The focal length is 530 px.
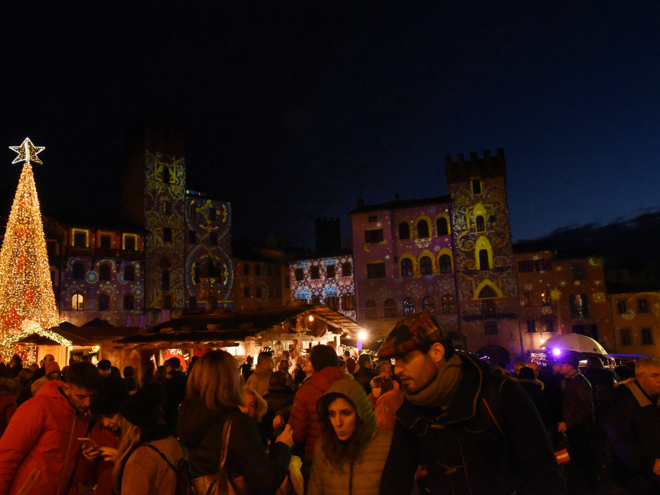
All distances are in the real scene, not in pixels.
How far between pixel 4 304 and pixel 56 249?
1695 cm

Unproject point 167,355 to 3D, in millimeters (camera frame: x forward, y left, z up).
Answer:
(16547, 5041, -3340)

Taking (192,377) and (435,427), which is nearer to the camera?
(435,427)

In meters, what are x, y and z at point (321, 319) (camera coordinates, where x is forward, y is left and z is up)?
(16.82, 0.28, -2.30)

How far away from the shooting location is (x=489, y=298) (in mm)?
36244

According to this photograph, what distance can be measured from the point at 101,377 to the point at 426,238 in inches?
1403

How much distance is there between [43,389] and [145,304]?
1459 inches

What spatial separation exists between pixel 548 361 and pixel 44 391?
12.9 metres

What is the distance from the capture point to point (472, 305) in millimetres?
36514

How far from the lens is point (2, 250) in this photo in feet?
67.8

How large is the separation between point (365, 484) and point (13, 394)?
17.0 feet

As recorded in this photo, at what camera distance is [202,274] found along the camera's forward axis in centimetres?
1708

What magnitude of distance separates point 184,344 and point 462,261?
26314 mm

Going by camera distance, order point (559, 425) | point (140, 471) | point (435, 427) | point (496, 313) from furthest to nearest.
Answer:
1. point (496, 313)
2. point (559, 425)
3. point (140, 471)
4. point (435, 427)

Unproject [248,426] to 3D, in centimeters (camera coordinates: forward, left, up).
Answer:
(313, 48, -106)

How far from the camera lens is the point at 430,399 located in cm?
247

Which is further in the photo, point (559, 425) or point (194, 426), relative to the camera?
point (559, 425)

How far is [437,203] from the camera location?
38489 millimetres

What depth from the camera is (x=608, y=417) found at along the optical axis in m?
4.93

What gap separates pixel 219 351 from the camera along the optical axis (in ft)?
10.8

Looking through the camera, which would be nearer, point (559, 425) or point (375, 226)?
point (559, 425)

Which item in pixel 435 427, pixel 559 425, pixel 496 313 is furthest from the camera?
pixel 496 313

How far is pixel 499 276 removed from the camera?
119 feet
